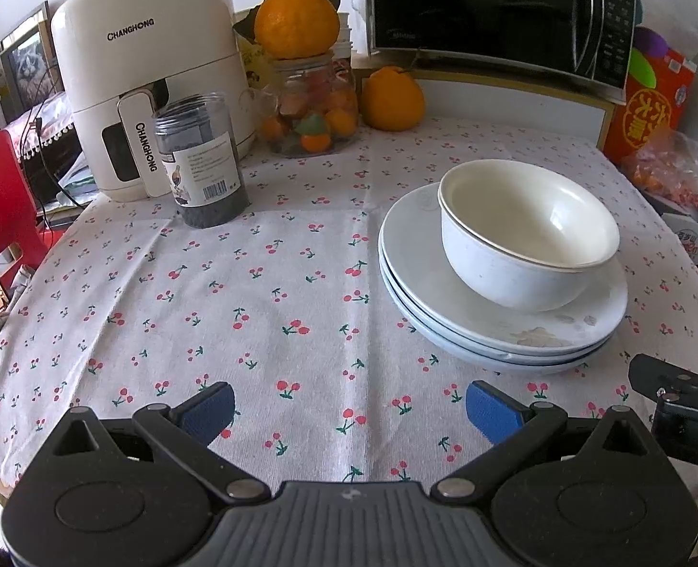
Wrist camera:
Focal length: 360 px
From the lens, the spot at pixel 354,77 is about 0.488 m away.
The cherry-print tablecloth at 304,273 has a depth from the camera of 0.277 m.
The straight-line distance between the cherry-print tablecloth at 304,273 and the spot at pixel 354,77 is 0.378 m.
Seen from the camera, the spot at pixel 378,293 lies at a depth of 0.257 m.
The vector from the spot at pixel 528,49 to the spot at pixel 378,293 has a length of 0.498 m.
